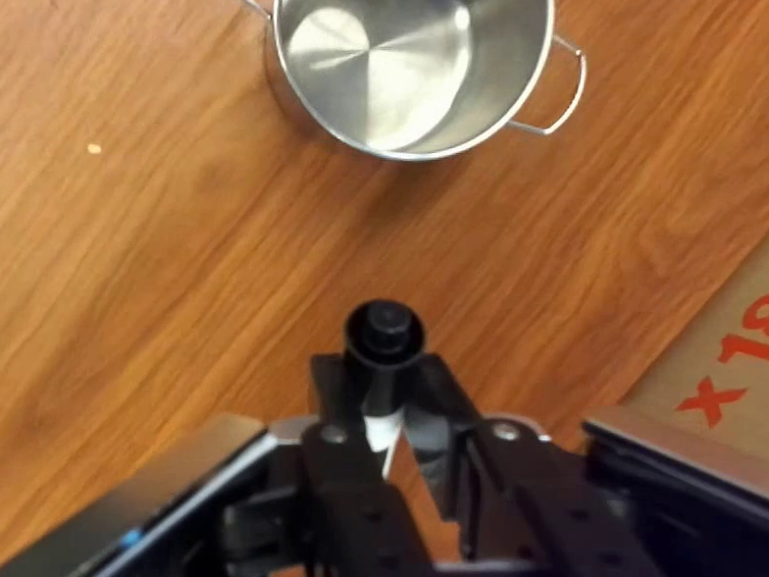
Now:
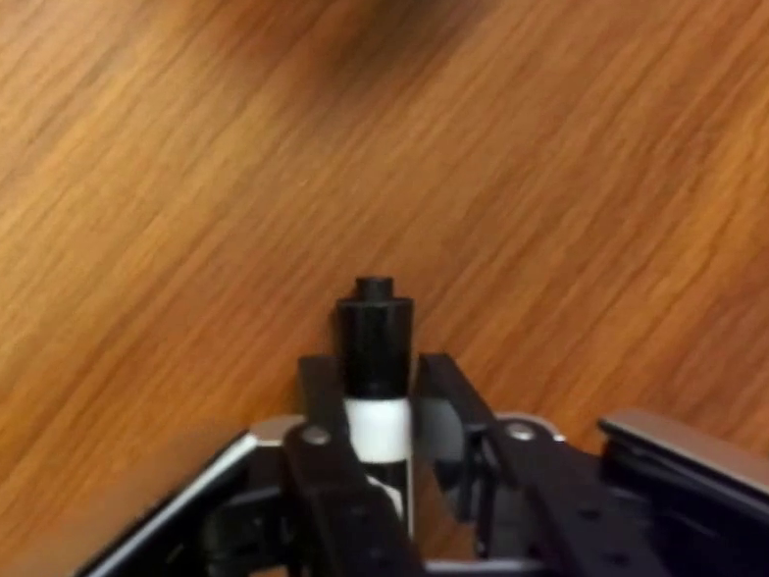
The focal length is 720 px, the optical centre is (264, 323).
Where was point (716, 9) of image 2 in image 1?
[589, 167]
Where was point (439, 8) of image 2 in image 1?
[434, 172]
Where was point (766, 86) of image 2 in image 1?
[616, 209]
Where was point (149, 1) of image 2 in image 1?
[278, 174]
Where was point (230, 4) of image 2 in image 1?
[321, 174]
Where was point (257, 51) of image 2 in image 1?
[335, 198]
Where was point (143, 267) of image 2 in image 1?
[273, 314]
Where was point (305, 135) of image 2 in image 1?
[360, 243]
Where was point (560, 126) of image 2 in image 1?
[500, 233]
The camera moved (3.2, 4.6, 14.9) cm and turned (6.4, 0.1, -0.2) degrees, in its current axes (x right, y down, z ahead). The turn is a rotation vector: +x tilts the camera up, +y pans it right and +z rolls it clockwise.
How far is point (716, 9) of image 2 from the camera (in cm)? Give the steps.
In image 1: (589, 167)
Lens distortion: small
With the camera's turn undone = (589, 167) rotated by (-6.4, -0.1, 0.2) degrees = (582, 251)
Disparity in y = 251 - 9 = 242 px
Pixels from centre = 251 - 323 = -72 px
Depth = (focal length · move down - pixels from centre · move ahead) / disparity = (720 · 4.6 - (-72) · 14.9) / 242 = (3312 - (-1072.8)) / 242 = 4384.8 / 242 = 18.1 cm
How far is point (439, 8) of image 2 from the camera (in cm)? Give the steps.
In image 1: (434, 172)
Lens distortion: small
With the camera's turn undone = (434, 172) rotated by (-6.4, -0.1, 0.2) degrees = (430, 255)
Disparity in y = 255 - 8 = 247 px
Pixels from centre = 255 - 323 = -68 px
Depth = (focal length · move down - pixels from centre · move ahead) / disparity = (720 · 4.6 - (-68) · 14.9) / 247 = (3312 - (-1013.2)) / 247 = 4325.2 / 247 = 17.5 cm
